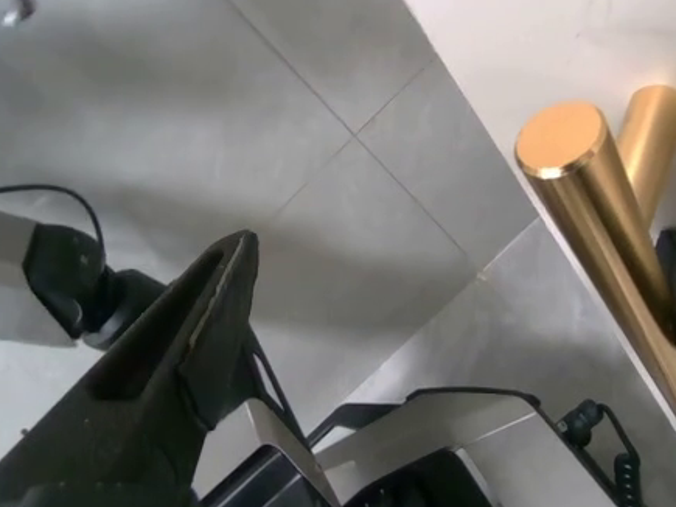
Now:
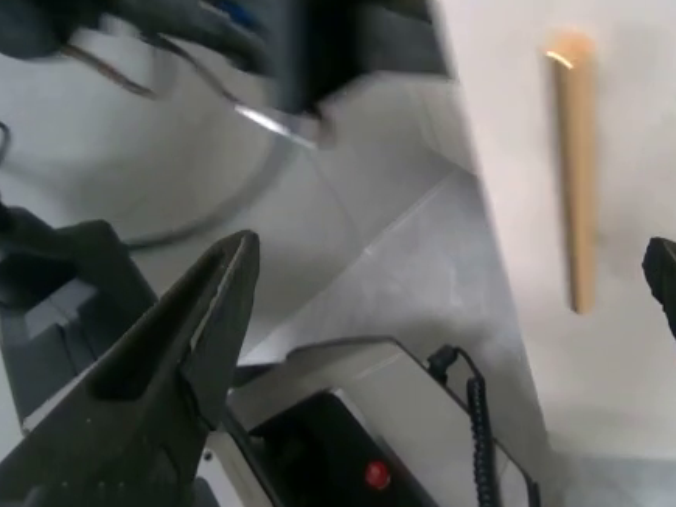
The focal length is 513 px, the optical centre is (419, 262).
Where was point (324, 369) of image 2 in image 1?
[445, 421]
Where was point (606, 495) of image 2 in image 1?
out of view
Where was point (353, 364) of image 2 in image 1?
[480, 416]
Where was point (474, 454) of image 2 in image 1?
out of view
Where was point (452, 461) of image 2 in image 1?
out of view
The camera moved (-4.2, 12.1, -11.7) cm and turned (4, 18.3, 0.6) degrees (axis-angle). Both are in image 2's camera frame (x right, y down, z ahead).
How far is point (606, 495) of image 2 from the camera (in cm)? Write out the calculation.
Match in image 1: out of view, so can't triangulate
Depth ≈ 68.3 cm
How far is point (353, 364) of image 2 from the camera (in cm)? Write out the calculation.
Match in image 1: (480, 416)
Lens distortion: small
Without the rotation = (480, 416) rotated by (-4, -18.3, -0.6) degrees = (316, 459)
Shift in y = 459 - 364 = 95 px
Pixels from centre = 459 - 262 = 197 px
Depth = (focal length * move down - pixels from centre * move ahead) / shift = (513 * 12.1 - 197 * (-11.7)) / 95 = (6207.3 - (-2304.9)) / 95 = 8512.2 / 95 = 89.6 cm
